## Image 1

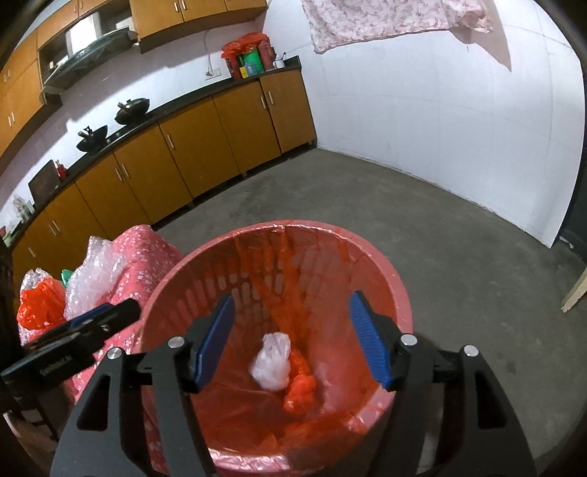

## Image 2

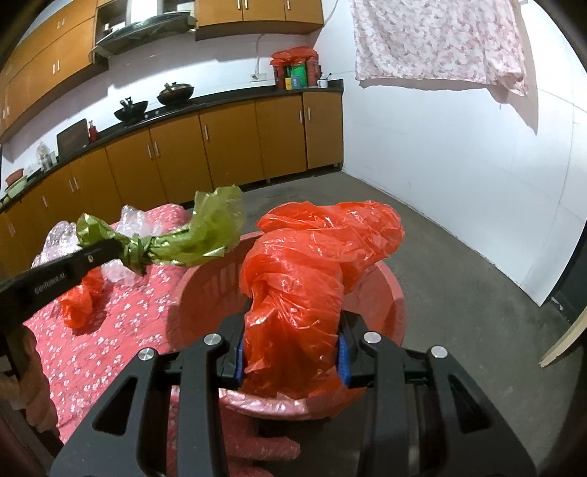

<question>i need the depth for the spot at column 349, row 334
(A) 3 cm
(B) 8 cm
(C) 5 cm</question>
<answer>(B)</answer>
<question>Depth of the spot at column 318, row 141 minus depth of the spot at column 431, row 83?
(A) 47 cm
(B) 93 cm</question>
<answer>(B)</answer>
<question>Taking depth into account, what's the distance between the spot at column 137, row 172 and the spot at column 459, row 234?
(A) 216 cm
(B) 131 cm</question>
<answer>(A)</answer>
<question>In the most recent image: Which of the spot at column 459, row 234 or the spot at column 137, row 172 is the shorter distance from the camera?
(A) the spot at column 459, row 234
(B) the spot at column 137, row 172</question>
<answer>(A)</answer>
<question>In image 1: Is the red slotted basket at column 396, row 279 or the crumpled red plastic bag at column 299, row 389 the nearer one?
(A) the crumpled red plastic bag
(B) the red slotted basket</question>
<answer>(B)</answer>
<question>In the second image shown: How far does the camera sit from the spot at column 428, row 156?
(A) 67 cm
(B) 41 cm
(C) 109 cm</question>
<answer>(C)</answer>
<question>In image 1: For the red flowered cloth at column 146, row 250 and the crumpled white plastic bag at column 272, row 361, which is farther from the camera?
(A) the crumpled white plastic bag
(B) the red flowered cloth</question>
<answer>(B)</answer>
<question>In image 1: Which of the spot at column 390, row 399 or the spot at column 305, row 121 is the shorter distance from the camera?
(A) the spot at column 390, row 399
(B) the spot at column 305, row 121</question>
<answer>(A)</answer>
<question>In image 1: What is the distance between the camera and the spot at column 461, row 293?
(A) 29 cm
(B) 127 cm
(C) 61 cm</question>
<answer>(C)</answer>
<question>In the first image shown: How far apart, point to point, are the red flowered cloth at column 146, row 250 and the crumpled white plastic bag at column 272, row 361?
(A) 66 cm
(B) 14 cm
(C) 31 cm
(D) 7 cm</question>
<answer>(C)</answer>
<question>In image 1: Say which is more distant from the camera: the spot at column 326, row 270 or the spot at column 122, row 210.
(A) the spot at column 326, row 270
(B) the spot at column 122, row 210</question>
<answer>(B)</answer>
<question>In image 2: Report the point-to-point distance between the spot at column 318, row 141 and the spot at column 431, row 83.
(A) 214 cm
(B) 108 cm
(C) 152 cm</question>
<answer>(B)</answer>
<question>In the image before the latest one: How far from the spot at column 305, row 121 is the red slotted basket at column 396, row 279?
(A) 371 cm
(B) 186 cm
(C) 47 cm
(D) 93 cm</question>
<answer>(B)</answer>
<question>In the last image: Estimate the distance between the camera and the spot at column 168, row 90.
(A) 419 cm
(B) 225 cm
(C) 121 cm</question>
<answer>(C)</answer>
